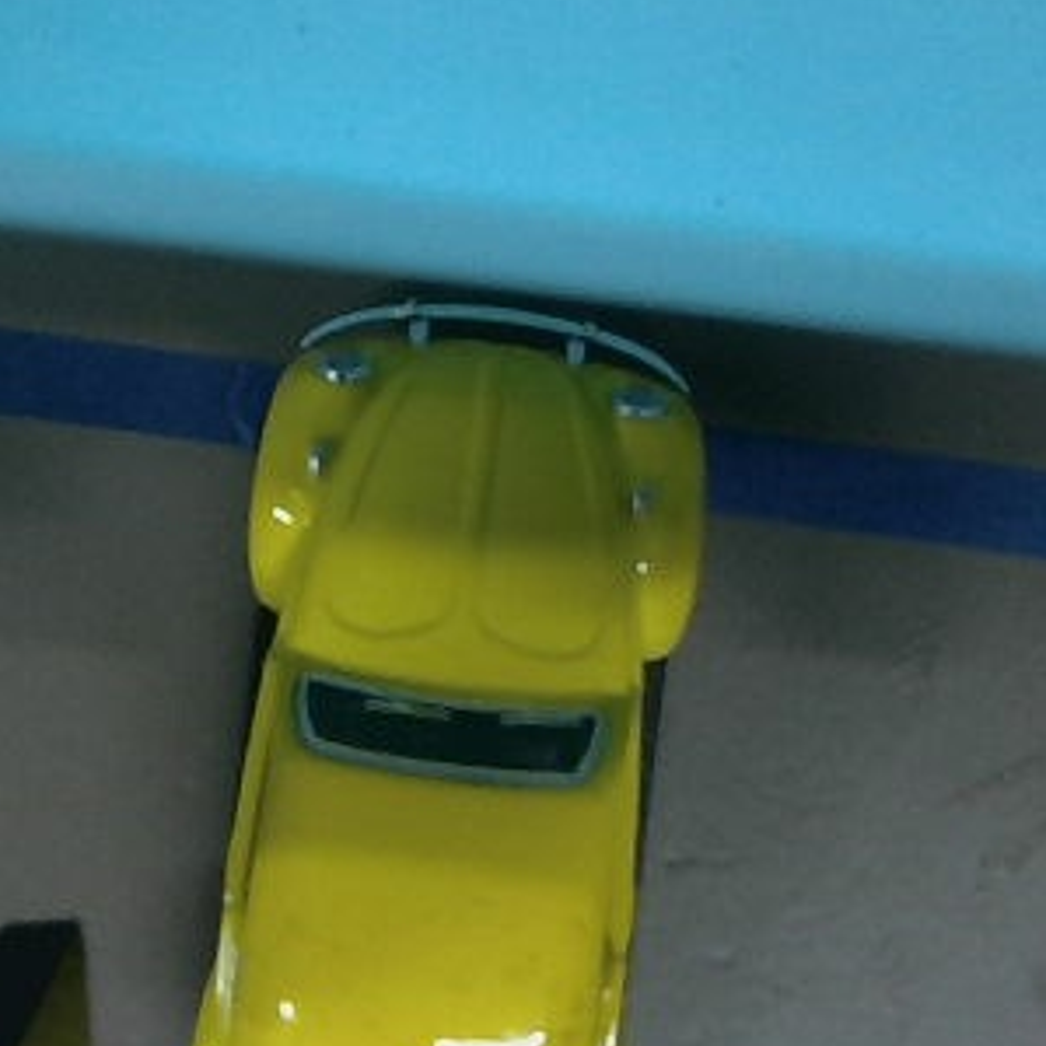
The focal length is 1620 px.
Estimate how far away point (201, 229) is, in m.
0.19
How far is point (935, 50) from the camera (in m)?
0.18
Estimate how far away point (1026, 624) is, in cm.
18.7
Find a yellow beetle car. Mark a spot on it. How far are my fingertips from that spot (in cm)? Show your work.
Where the fingertips would meet: at (575, 960), depth ≈ 16.0 cm
Yellow beetle car: at (481, 470), depth ≈ 16.5 cm
Forward = object depth − fingertip depth = 16.5 − 16.0 = 0.5 cm
Right of the fingertips ≈ -0.9 cm
Down from the fingertips ≈ -4.8 cm
Straight-line distance = √(forward² + right² + down²) = √(0.5² + (-0.9)² + (-4.8)²) = 4.9 cm
